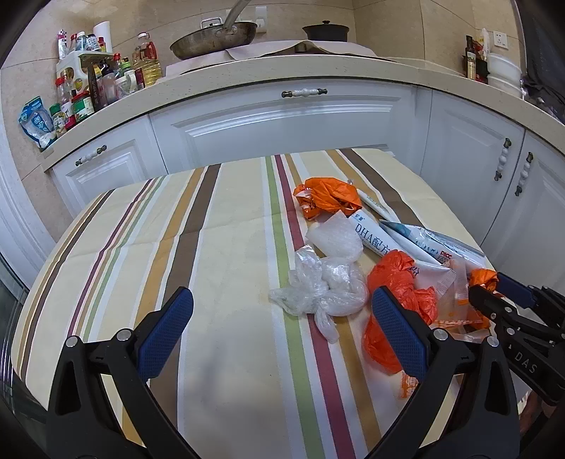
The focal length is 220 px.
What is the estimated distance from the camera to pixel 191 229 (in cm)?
28.1

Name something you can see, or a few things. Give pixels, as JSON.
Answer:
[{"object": "red-orange bag", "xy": [399, 293]}]

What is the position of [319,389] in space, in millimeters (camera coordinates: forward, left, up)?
(126, -26, -117)

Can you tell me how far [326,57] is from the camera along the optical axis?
0.404 meters

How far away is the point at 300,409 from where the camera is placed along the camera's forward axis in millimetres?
115

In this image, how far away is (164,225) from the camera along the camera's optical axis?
29.5cm

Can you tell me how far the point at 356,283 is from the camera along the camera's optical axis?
16.0 cm

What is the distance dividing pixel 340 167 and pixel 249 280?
10.46 inches

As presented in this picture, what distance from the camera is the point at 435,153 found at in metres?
0.562

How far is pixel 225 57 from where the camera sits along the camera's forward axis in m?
0.468

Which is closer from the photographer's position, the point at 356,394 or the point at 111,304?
the point at 356,394

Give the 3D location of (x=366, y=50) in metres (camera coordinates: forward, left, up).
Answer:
(0.540, -0.294, 0.636)

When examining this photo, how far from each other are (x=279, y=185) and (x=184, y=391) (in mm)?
305

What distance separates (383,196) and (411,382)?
0.819ft

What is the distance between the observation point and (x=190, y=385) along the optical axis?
0.425ft

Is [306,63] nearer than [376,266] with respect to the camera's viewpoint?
No

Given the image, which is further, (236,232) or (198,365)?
(236,232)

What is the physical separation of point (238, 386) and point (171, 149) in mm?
542
